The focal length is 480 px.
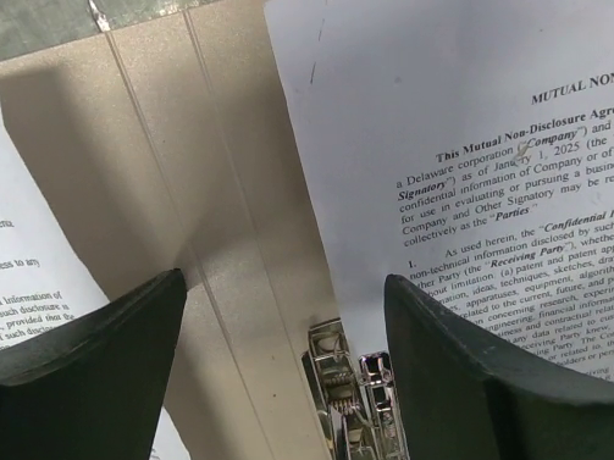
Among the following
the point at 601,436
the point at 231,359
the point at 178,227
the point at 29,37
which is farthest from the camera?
the point at 231,359

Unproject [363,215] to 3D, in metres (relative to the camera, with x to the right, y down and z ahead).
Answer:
(0.017, -0.005, 0.146)

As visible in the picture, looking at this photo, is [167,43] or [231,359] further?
[231,359]

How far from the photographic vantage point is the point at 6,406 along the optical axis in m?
0.061

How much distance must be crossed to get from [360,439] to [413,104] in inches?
5.10

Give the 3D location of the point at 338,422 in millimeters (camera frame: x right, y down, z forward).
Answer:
(12, 73, 181)

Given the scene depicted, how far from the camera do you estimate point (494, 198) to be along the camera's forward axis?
0.489ft

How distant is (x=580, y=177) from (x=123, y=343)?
0.138m

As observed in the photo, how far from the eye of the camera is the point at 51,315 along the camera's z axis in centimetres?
15.2

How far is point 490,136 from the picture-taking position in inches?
5.47

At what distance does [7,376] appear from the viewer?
0.217 ft

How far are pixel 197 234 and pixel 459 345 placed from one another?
87 mm

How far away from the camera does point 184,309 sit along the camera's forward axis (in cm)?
15.7

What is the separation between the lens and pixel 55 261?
145mm

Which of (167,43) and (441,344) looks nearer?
(441,344)

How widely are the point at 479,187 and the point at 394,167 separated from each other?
2.8cm

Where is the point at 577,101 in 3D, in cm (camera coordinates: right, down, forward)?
(7.8, -3.7, 13.7)

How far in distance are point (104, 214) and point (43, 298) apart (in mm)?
36

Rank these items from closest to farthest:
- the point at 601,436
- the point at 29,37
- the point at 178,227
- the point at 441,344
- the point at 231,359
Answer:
the point at 601,436 → the point at 441,344 → the point at 29,37 → the point at 178,227 → the point at 231,359

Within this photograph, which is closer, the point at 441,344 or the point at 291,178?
the point at 441,344

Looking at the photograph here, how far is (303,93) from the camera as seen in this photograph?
0.130 metres

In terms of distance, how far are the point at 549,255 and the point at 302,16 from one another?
11.1 cm

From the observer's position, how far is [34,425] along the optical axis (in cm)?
6.8
